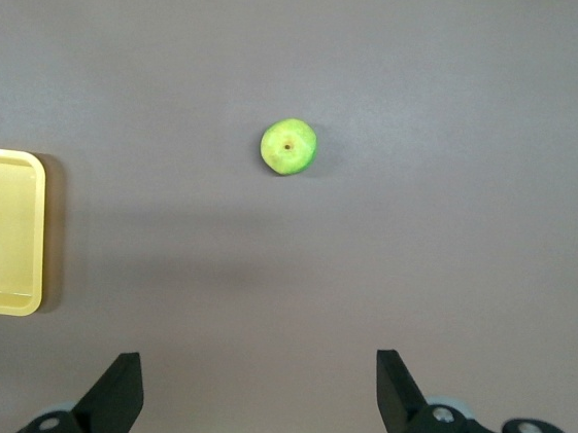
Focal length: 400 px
Question: Looking at this photo, what's the depth of the tray at pixel [37, 232] in cm? A rough figure will do.
Answer: about 61cm

Question: Say the depth of the apple at pixel [289, 147]. (Unit: cm) A rough figure will do.
Answer: about 55cm

Question: How far off is the spot at pixel [73, 384] from whoever took this picture in cm? A rough figure will do.
Answer: about 68cm

Question: How far does the camera sit from the spot at pixel [233, 185] in cm? A rough figure will do.
Answer: about 63cm

Question: How far are the apple at pixel [289, 147] and the tray at pixel [37, 232] from each other in cm? A rough figure will do.
Answer: about 41cm

Question: depth from camera for the spot at pixel [495, 308]
(Unit: cm) A rough figure will do.
Answer: about 64cm

Question: Say the depth of the spot at pixel [456, 318]. (Unit: cm) A rough figure will do.
Answer: about 65cm

Question: Which one is more distant from the lens: the spot at pixel [83, 309] or the spot at pixel [386, 366]?
Answer: the spot at pixel [83, 309]

